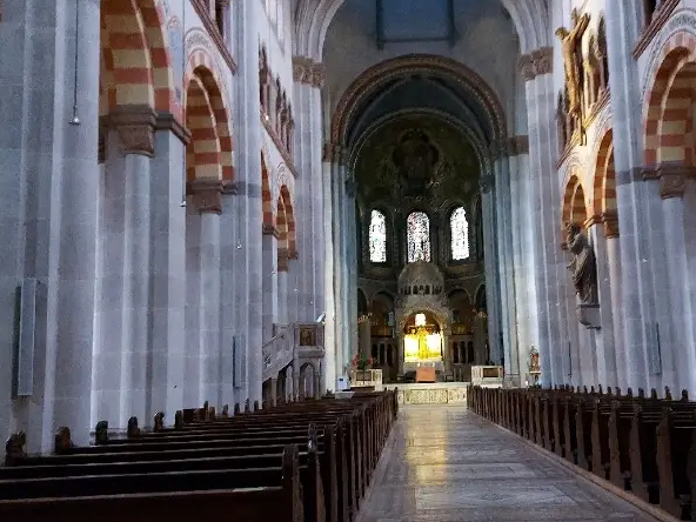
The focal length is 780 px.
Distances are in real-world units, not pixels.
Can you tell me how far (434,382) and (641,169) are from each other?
73.6ft

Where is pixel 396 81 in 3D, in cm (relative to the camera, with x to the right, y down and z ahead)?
(232, -849, 3678)

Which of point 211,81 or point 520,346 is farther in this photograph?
point 520,346

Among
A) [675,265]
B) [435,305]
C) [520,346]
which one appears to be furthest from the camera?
[435,305]

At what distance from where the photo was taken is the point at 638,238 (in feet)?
49.8

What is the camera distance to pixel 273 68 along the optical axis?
21.4 meters

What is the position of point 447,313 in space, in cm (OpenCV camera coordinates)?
(544, 286, 4223)

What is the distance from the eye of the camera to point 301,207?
2545 cm

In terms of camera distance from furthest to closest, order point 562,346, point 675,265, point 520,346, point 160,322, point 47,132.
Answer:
1. point 520,346
2. point 562,346
3. point 675,265
4. point 160,322
5. point 47,132

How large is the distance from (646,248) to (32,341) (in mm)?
11844

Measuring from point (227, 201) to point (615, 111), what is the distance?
8.30 metres

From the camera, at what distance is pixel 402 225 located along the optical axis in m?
44.8

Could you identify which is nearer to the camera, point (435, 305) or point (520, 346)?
point (520, 346)

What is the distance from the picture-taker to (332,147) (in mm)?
34477

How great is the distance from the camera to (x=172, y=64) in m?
12.0

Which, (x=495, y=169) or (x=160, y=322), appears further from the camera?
(x=495, y=169)

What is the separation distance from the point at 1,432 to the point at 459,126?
1415 inches

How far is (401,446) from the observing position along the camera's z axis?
13570 millimetres

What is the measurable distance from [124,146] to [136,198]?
31.2 inches

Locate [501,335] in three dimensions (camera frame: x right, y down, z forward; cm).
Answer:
(745, 363, 3734)

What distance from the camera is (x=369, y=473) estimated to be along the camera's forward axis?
9.47 meters

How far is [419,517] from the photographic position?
22.3ft

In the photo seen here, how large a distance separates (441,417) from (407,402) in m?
10.1
